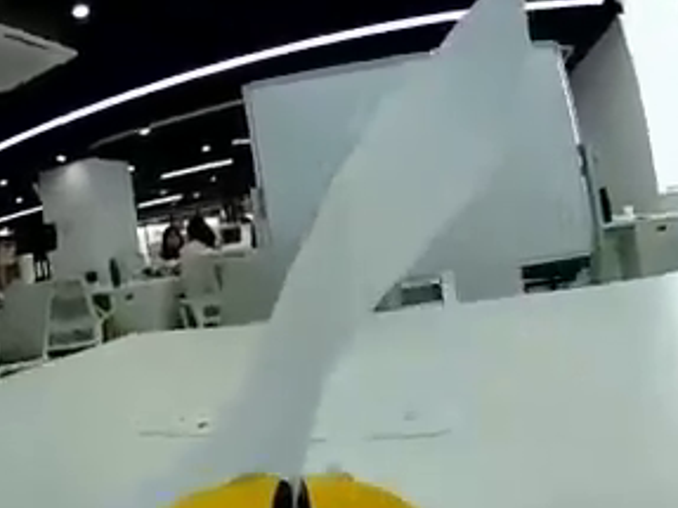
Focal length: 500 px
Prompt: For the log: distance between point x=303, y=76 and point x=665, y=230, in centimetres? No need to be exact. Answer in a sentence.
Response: Point x=303, y=76 and point x=665, y=230 are 262 cm apart.

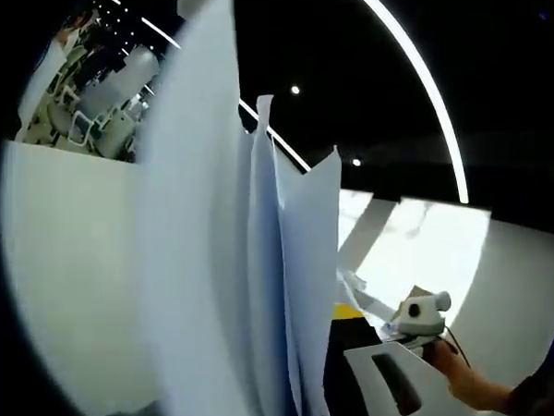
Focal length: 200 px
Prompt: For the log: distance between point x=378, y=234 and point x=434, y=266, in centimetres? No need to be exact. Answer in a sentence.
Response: Point x=378, y=234 and point x=434, y=266 are 120 cm apart.

